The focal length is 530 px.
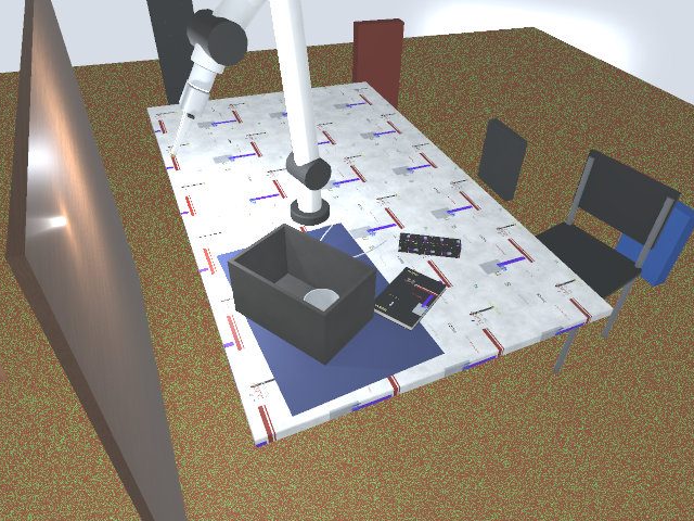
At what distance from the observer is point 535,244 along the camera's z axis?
164.4 cm

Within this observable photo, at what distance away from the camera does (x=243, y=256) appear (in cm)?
132.4

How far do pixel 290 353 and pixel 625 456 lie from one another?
156.5 centimetres

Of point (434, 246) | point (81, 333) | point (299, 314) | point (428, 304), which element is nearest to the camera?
point (81, 333)

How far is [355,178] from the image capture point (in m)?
1.923

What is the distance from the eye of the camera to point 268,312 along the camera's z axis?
130.4 centimetres

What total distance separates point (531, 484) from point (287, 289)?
1259 mm

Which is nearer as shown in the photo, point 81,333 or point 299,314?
point 81,333

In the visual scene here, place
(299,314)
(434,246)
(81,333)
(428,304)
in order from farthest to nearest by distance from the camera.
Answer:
(434,246) > (428,304) > (299,314) > (81,333)

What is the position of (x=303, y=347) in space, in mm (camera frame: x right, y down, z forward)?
(-106, 212, 1292)

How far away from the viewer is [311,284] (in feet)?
4.835

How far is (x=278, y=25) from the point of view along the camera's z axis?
1310 millimetres

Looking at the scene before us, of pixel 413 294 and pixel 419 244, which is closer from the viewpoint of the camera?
pixel 413 294

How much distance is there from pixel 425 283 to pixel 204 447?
117.9 centimetres

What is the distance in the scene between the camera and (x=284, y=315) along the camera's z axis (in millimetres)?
1265

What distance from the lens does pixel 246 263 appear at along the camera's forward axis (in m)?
1.345

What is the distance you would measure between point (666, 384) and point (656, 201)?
87.3 cm

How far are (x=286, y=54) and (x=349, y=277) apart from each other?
1.922ft

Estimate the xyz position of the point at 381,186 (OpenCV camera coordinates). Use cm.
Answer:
(12.2, -26.6, 188.8)

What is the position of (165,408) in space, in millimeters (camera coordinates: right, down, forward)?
(-737, 603, 2217)

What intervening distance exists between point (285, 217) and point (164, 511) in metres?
0.886

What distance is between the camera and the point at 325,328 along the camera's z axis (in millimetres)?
1191
